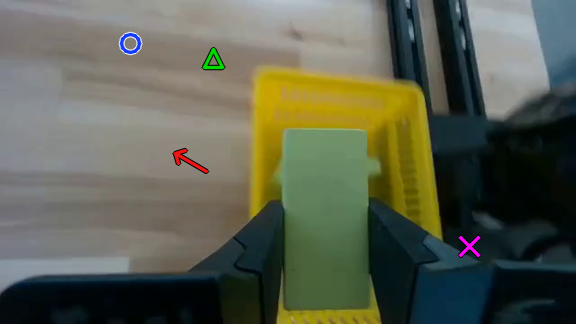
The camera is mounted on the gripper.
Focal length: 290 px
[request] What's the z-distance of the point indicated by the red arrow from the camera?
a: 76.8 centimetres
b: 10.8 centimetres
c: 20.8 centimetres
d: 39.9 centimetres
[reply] c
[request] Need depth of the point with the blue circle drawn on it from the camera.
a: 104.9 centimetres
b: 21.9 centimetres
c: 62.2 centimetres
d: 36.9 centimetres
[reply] b
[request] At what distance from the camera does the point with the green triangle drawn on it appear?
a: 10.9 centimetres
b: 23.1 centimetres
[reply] b
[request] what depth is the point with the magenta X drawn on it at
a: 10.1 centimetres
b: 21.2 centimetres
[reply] b
